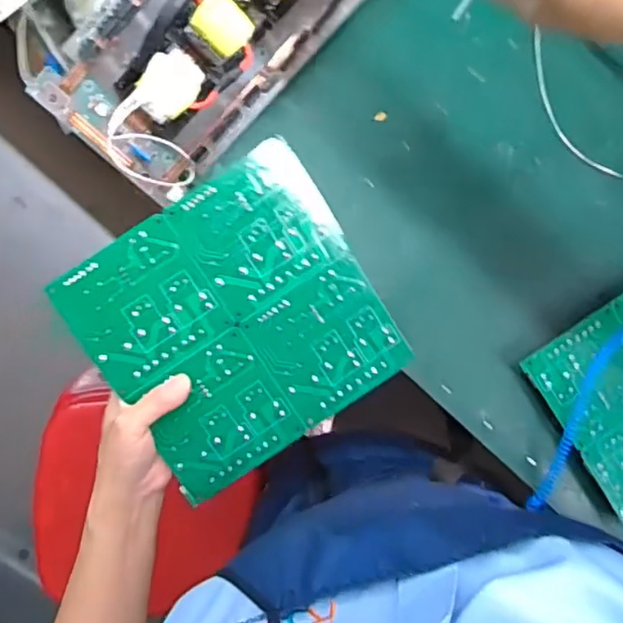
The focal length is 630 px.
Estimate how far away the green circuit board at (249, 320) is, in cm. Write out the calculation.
Opposite edges: (112, 389), (344, 233)
Physical size ≈ 19.3 cm
Size in pixels = √((344 − 112)² + (389 − 233)²) = 280 px
Distance = focal length × physical size / size in pixels = 630 × 19.3 / 280 = 43.4 cm
